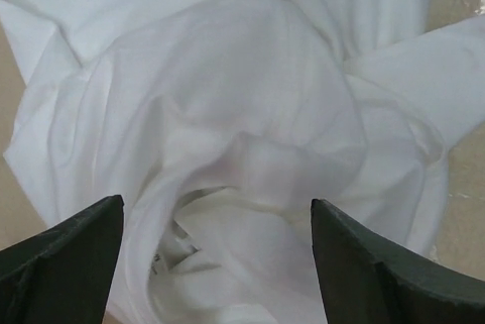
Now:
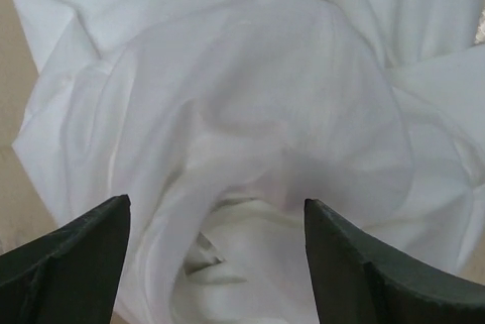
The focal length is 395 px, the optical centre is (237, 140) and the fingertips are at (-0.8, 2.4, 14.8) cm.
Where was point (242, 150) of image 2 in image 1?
[211, 143]
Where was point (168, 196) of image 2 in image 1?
[147, 191]
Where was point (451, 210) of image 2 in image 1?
[406, 185]
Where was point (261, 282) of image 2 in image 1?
[236, 267]
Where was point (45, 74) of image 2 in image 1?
[31, 85]
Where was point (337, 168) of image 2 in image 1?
[298, 152]
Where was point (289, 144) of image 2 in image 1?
[253, 134]
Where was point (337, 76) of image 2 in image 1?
[294, 67]
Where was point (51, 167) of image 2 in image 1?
[40, 173]
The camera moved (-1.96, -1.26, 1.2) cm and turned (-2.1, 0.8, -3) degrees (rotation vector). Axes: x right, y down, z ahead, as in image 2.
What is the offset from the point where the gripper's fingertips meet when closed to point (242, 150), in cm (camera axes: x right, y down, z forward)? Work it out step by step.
Same point in image 1: (211, 143)
Lens distortion: small
With the camera's turn undone = (211, 143) rotated by (2.1, -0.8, 3) degrees = (206, 127)
Parallax in x = 206 - 242 = -36 px
Pixels from centre = 206 - 237 = -31 px
Depth = (focal length * move right - pixels from centre * move ahead) / parallax = (395 * (-1.96) - (-31) * 1.2) / (-36) = (-774.2 - (-37.2)) / (-36) = -737 / (-36) = 20.5 cm
Right of the camera = (x - centre x) * depth / focal length = (242 - 237) * 20.5 / 395 = 0.3 cm
Down from the camera = (y - centre y) * depth / focal length = (150 - 140) * 20.5 / 395 = 0.5 cm
Offset = (right, down, depth) - fingertips = (0.3, 0.5, 20.5) - (-0.8, 2.4, 14.8) = (1.1, -1.9, 5.7) cm
Between the fingers? no
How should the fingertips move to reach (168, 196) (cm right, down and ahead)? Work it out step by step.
Same point in image 1: (147, 191)
Lens distortion: small
With the camera's turn undone = (147, 191) rotated by (2.1, -0.8, 3) degrees = (139, 172)
Parallax in x = 139 - 168 = -29 px
Pixels from centre = 139 - 237 = -98 px
Depth = (focal length * move right - pixels from centre * move ahead) / parallax = (395 * (-1.96) - (-98) * 1.2) / (-29) = (-774.2 - (-117.6)) / (-29) = -656.6 / (-29) = 22.6 cm
Right of the camera = (x - centre x) * depth / focal length = (168 - 237) * 22.6 / 395 = -3.9 cm
Down from the camera = (y - centre y) * depth / focal length = (196 - 140) * 22.6 / 395 = 3.2 cm
Offset = (right, down, depth) - fingertips = (-3.9, 3.2, 22.6) - (-0.8, 2.4, 14.8) = (-3.1, 0.8, 7.8) cm
Between the fingers? no
